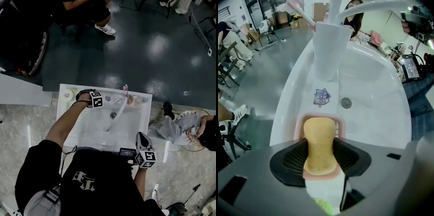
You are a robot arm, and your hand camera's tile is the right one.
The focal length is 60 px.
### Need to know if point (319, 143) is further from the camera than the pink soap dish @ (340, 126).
no

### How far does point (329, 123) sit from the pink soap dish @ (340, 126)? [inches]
Best guess: 1.0 inches.

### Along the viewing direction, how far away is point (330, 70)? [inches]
It's about 5.1 inches away.

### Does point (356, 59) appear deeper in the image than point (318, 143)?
yes

